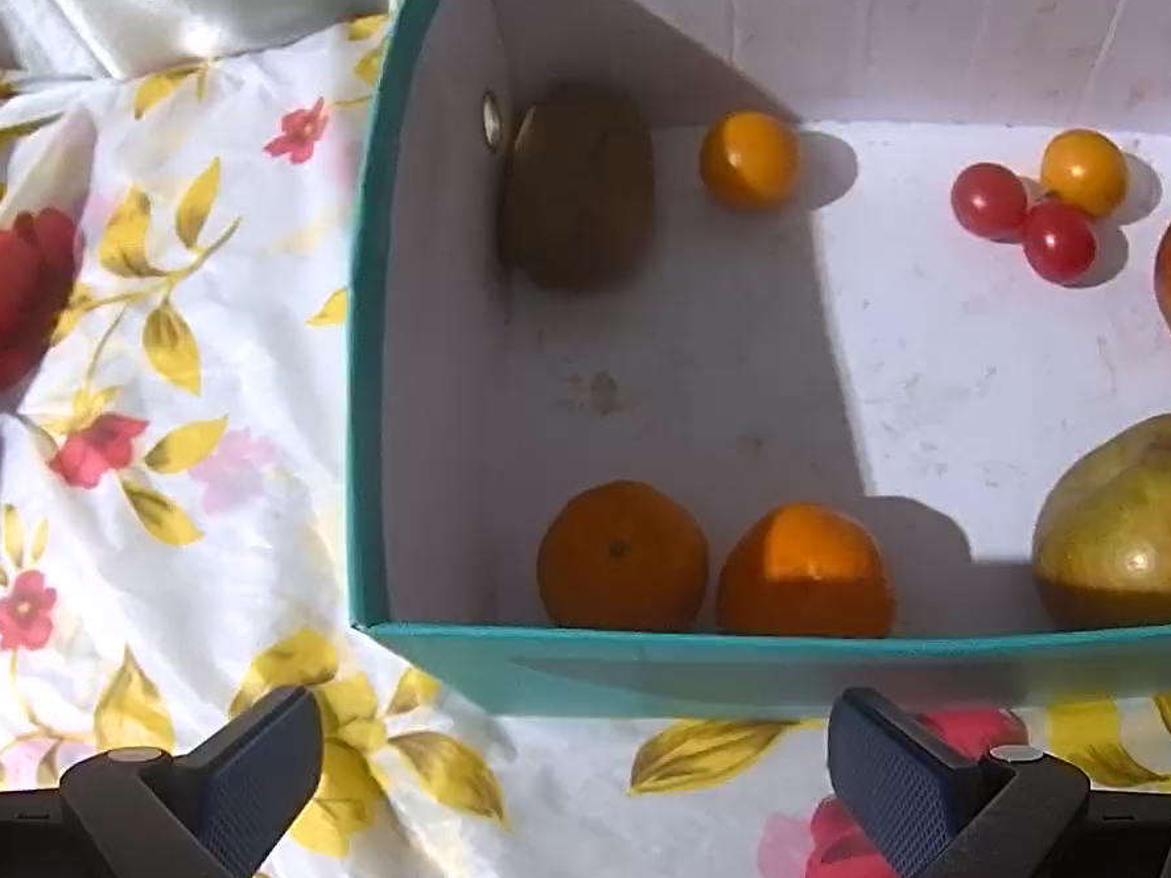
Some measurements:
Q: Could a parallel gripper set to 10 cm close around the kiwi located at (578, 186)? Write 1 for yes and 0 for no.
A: 1
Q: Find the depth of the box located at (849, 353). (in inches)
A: About 11.5 in.
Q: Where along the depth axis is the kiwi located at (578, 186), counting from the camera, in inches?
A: Roughly 11.3 in from the viewpoint.
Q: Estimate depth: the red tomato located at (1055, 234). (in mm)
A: Approximately 276 mm.
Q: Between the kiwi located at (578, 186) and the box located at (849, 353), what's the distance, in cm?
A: 9.6 cm
